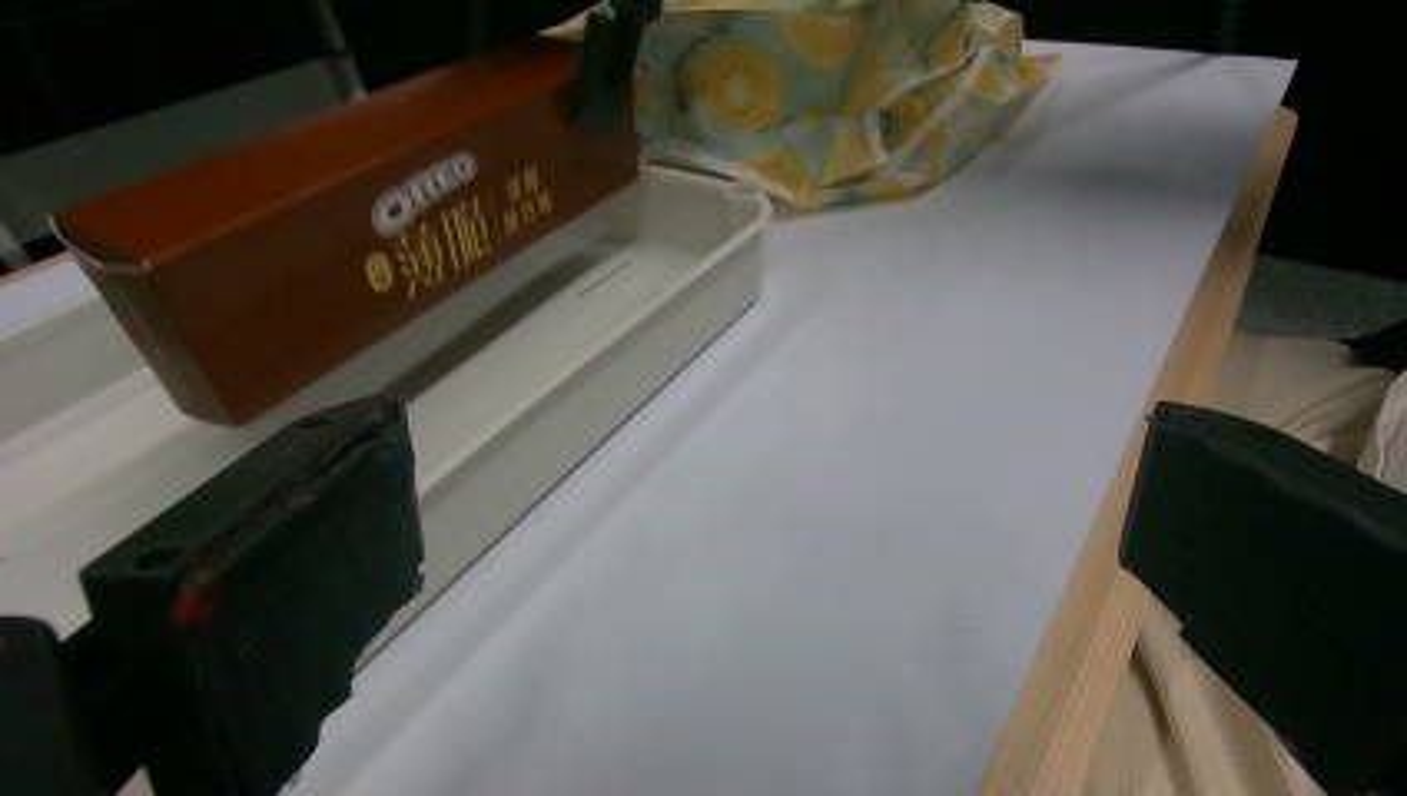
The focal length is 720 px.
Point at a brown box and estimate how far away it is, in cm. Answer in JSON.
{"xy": [260, 257], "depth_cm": 19.1}
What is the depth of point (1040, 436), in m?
0.23
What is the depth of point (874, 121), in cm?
37.1
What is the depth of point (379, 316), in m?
0.23
